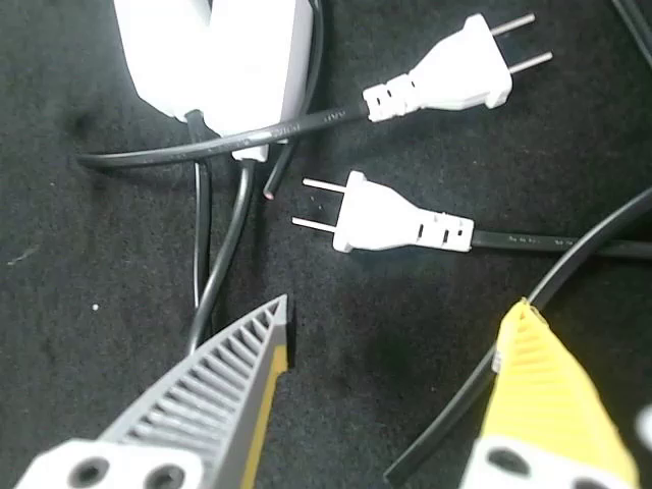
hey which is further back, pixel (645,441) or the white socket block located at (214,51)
The white socket block located at (214,51).
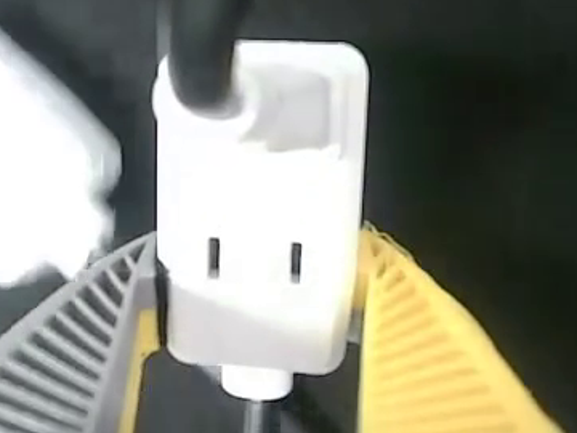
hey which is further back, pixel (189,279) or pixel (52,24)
Pixel (52,24).
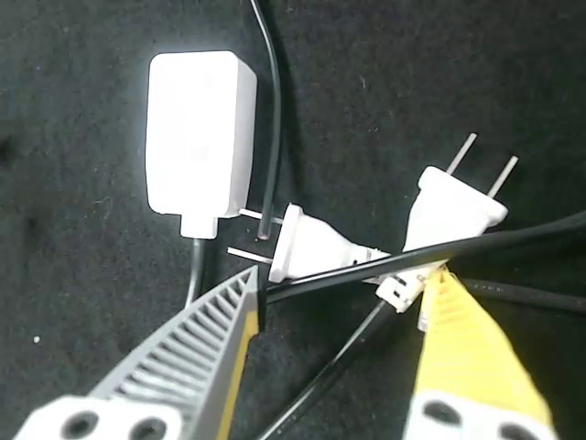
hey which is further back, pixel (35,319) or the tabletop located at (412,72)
Pixel (35,319).
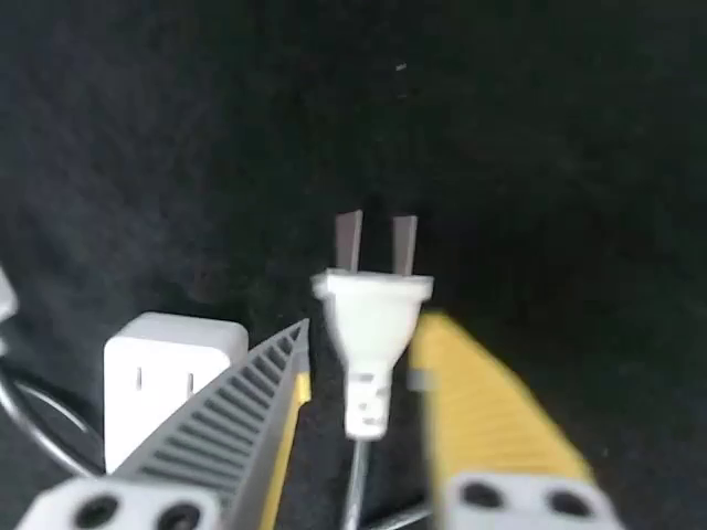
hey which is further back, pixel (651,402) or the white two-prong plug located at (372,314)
Pixel (651,402).
